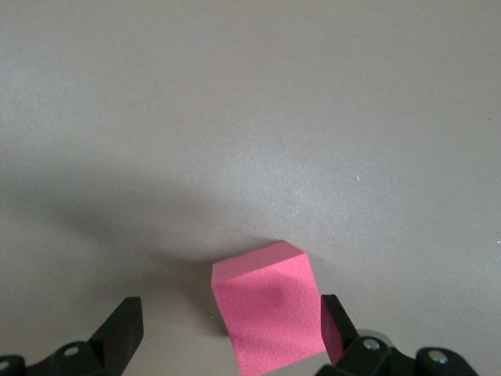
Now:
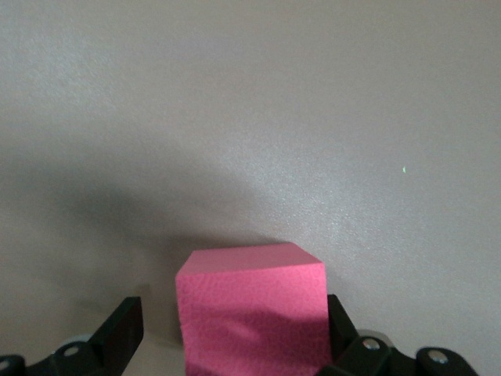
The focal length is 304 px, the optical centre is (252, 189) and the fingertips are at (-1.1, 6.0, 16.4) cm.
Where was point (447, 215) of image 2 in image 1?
[394, 207]
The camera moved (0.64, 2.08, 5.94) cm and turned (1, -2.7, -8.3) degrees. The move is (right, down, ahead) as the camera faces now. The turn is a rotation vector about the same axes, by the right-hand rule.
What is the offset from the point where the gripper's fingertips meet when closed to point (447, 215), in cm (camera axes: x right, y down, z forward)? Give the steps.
In image 1: (394, 207)
Lens distortion: small
With the camera's turn undone = (394, 207) rotated by (-1, 2.7, 8.3) degrees = (407, 235)
Disparity in x = 407 - 447 = -40 px
Pixels from centre = 407 - 252 = 155 px
Depth = (focal length * move right - pixels from centre * move ahead) / disparity = (304 * 0.64 - 155 * 5.94) / (-40) = (194.56 - 920.7) / (-40) = -726.14 / (-40) = 18.2 cm
Right of the camera ≈ 11.9 cm
Down from the camera ≈ 1.6 cm
From the fingertips = (right, down, depth) - fingertips = (11.9, 1.6, 18.2) - (-1.1, 6.0, 16.4) = (13.0, -4.4, 1.8) cm
Between the fingers? no
